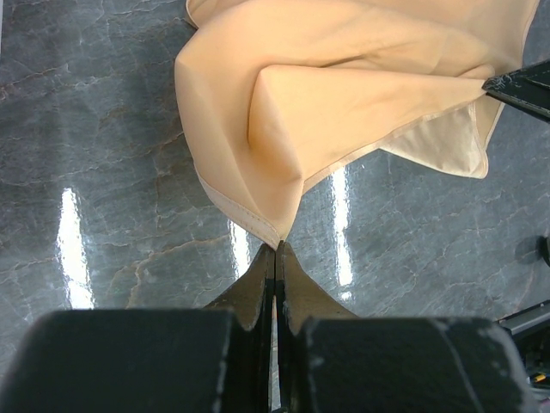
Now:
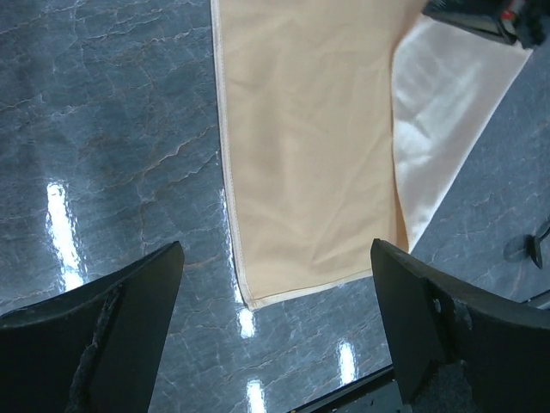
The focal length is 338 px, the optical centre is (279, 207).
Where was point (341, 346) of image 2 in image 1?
hidden
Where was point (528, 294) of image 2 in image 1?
[542, 297]
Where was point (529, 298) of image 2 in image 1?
[542, 302]
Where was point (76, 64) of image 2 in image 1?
[101, 37]
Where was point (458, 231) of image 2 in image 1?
[469, 227]
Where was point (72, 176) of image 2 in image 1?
[92, 145]
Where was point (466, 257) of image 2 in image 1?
[477, 254]
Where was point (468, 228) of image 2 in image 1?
[479, 224]
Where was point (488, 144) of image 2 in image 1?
[499, 141]
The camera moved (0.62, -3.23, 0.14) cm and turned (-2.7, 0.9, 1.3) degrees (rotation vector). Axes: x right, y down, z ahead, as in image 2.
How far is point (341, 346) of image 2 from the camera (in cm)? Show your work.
Same point in image 1: hidden, so can't triangulate
Depth ≈ 37.4 cm
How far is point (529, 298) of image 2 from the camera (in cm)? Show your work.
Same point in image 1: (542, 302)
Lens distortion: small
Corrected for the turn = (542, 302) rotated by (2.7, -0.9, -1.3) degrees = (532, 278)
Shift in y = 278 - 298 = -20 px
Pixels from centre = 278 - 207 = 71 px
Depth = (focal length · move down - pixels from centre · move ahead) / shift = (338 · (-3.23) - 71 · 0.14) / (-20) = (-1091.74 - 9.94) / (-20) = -1101.68 / (-20) = 55.1 cm
